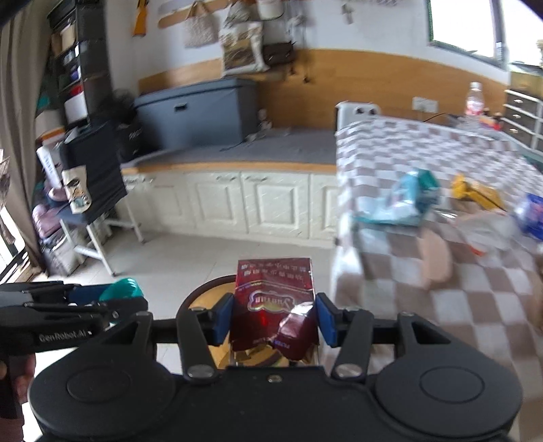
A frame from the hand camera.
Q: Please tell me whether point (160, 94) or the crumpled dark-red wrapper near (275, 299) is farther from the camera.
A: Point (160, 94).
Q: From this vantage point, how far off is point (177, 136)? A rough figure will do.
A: Approx. 139cm.
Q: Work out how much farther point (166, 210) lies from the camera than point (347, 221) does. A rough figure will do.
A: Approx. 121cm.
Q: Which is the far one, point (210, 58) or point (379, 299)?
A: Point (210, 58).
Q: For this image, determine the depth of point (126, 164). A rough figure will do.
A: Approx. 135cm.
